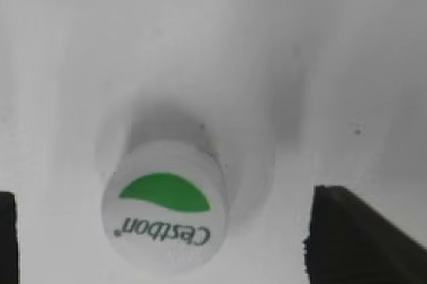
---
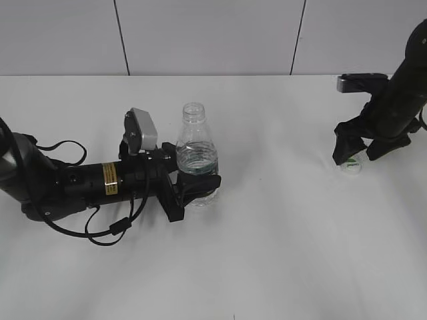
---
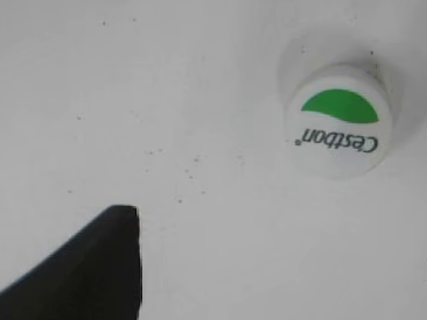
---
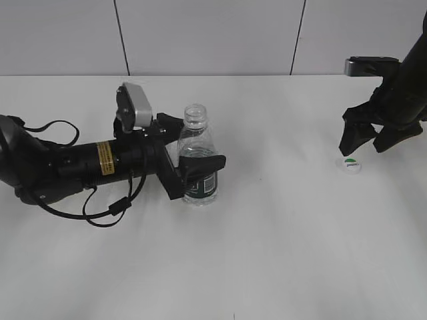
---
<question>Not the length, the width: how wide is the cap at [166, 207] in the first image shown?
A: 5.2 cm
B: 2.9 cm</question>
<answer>B: 2.9 cm</answer>
